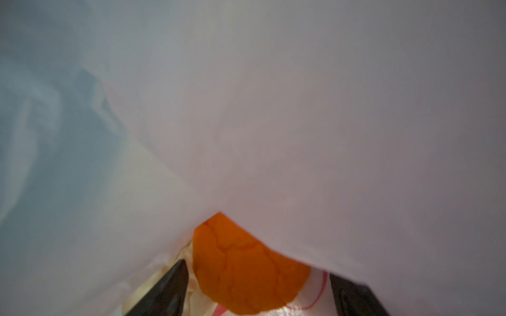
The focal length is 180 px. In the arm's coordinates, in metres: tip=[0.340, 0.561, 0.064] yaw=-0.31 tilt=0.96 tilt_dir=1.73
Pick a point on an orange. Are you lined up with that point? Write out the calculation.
Orange: pixel (252, 280)
Spot straight below the gripper: (254, 266)
Offset right in the image ≈ 0.004 m
Offset up in the image ≈ -0.005 m
Image right, in the arm's axes = (cos(yaw), sin(yaw)) = (cos(-0.31), sin(-0.31)) = (0.952, -0.305)
Image up, in the arm's axes = (-sin(yaw), cos(yaw)) = (0.305, 0.952)
Move = offset right × image right + offset up × image up = 0.004 × (0.952, -0.305) + (-0.005) × (0.305, 0.952) = (0.002, -0.006) m
Goal = tip + move = (0.340, 0.561) + (0.002, -0.006) = (0.342, 0.555) m
Distance to move = √(0.002² + (-0.006)²) = 0.006 m
Lined up (within 0.02 m)? 0.006 < 0.02, so yes
